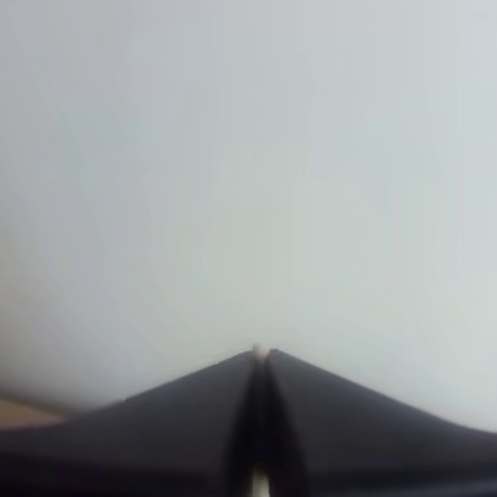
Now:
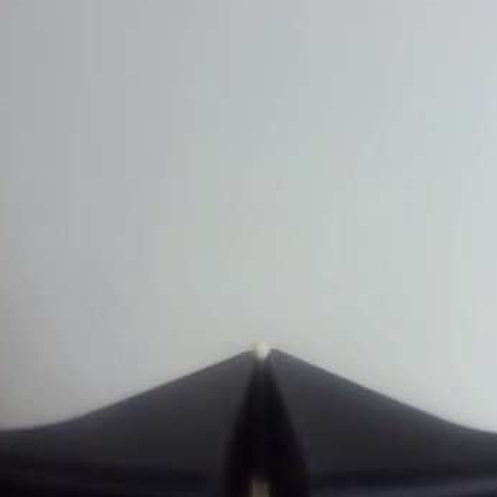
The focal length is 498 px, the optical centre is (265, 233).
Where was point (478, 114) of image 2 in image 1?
out of view
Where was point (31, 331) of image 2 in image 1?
[21, 172]
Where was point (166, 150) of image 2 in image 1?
out of view
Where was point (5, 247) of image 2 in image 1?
[3, 89]
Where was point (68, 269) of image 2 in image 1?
[64, 108]
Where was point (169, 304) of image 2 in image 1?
[162, 143]
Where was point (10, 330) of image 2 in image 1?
[1, 172]
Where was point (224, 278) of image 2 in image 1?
[219, 119]
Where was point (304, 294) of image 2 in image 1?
[296, 140]
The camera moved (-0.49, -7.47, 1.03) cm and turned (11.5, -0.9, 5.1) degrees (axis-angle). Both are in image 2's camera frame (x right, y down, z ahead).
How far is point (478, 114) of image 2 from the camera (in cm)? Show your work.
Match in image 1: out of view, so can't triangulate
Depth ≈ 58.7 cm
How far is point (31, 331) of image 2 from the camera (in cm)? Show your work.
Match in image 1: (21, 172)
Lens distortion: too large to triangulate
Depth ≈ 72.9 cm
